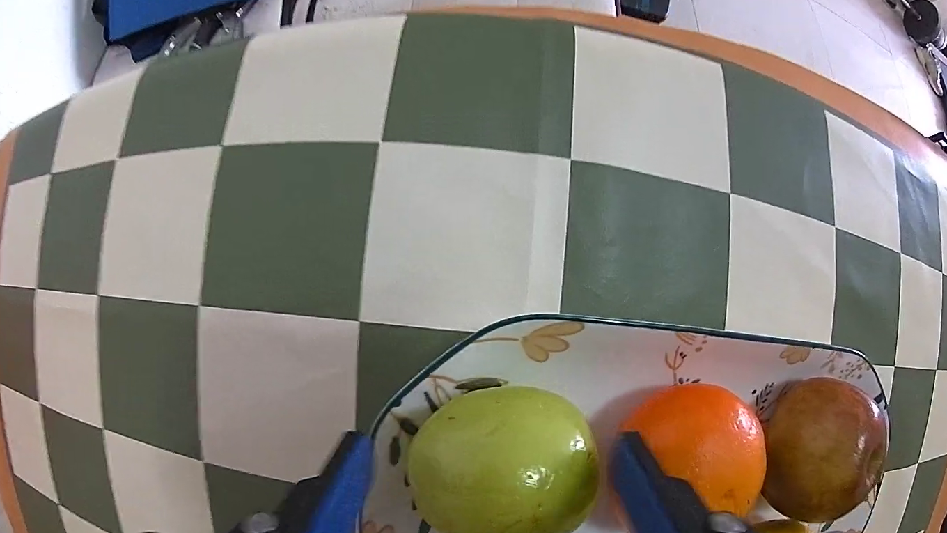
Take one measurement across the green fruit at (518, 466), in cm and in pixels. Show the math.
True size: about 5.8 cm
Edges: (408, 482), (596, 455)
Size in the image = sqrt((596 - 408)^2 + (482 - 455)^2) = 190 px
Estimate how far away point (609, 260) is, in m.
0.172
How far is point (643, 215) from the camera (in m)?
0.171
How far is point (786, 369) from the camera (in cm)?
15.8
